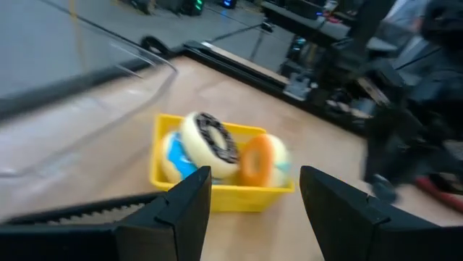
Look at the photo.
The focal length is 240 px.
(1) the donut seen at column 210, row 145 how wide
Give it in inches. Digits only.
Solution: 3.1
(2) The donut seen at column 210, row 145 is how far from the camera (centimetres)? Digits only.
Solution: 23.7
